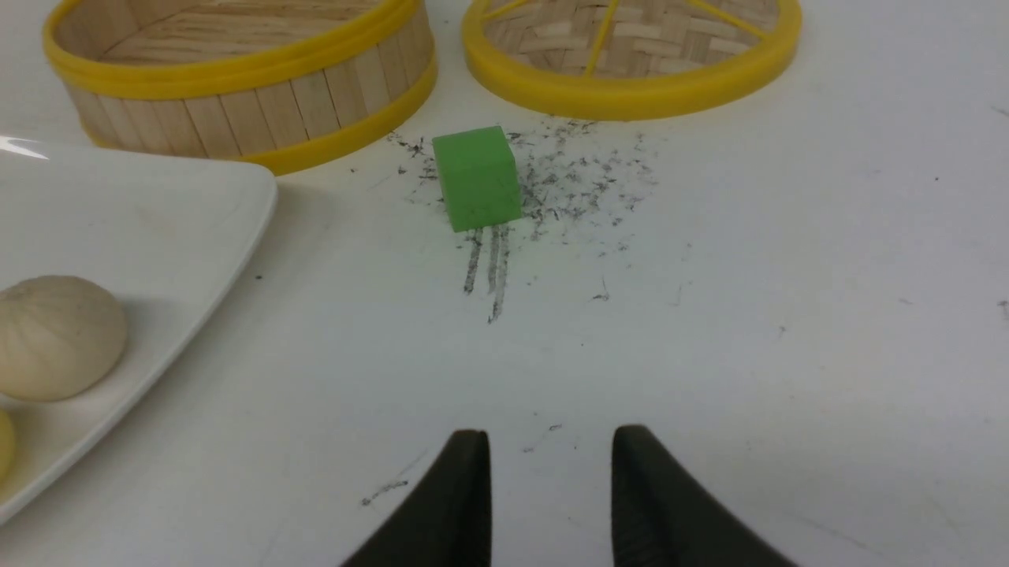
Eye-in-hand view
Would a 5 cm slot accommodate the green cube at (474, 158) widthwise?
Yes.

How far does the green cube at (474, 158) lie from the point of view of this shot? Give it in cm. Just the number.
33.5

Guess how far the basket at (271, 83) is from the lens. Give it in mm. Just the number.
366

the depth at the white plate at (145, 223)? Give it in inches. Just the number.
14.5

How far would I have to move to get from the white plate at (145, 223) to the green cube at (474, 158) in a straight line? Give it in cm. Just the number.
17.5

